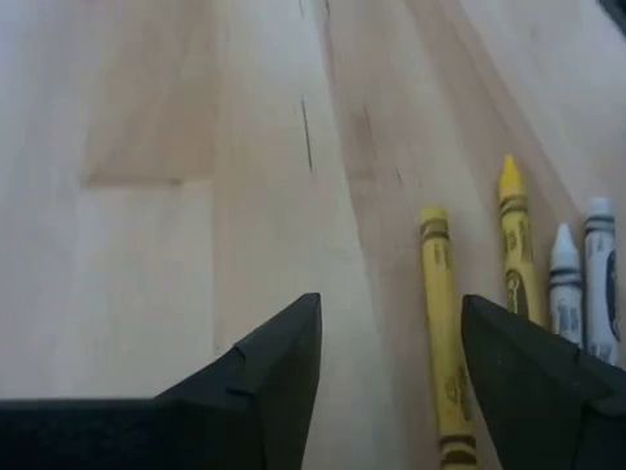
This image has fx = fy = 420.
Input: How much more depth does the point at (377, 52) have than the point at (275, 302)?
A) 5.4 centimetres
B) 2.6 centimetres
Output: A
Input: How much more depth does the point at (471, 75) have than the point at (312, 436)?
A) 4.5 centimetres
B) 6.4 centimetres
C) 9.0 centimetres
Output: B
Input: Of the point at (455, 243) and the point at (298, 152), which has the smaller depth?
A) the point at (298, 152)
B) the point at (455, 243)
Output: B
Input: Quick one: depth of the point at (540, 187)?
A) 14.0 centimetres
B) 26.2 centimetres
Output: A
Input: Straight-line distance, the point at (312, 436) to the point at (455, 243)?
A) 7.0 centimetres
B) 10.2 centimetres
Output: A
